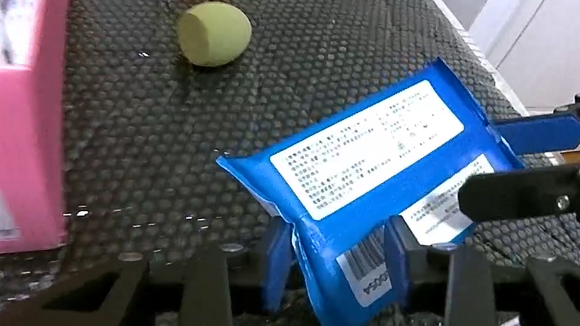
Which is it in the photo: is the green sponge near (214, 29) to the left or to the right of the small packet near (402, 151)?
A. right
B. left

B

On the screen, to get to the small packet near (402, 151), which vertical direction does the green sponge near (214, 29) need to take?
A. down
B. up

A

Is the green sponge near (214, 29) too wide relative to a 0.022 metres gripper opening?
A. No
B. Yes

B

